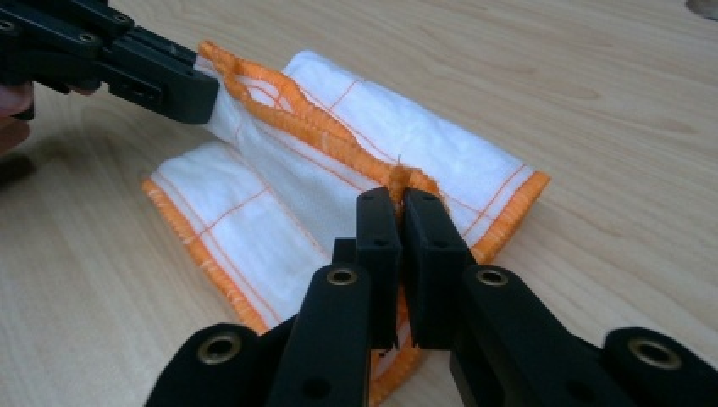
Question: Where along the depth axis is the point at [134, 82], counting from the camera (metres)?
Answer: 0.154 metres

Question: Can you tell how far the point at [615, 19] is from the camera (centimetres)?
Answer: 28.2 centimetres

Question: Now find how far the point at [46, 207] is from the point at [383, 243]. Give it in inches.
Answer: 8.0 inches

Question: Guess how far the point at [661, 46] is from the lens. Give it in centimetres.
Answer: 25.4 centimetres

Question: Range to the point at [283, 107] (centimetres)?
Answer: 15.9 centimetres

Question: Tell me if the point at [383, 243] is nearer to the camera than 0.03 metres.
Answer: Nope

